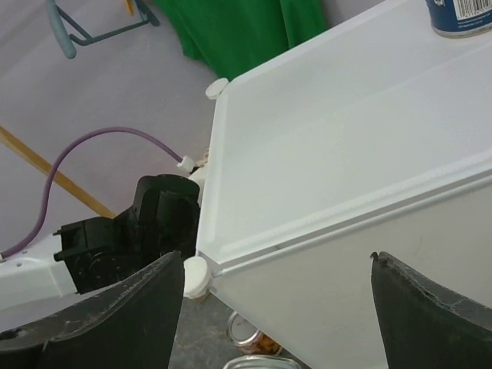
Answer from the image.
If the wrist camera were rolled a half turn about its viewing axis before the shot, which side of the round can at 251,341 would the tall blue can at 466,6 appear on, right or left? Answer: left
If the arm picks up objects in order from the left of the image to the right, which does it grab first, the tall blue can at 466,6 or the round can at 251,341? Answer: the round can
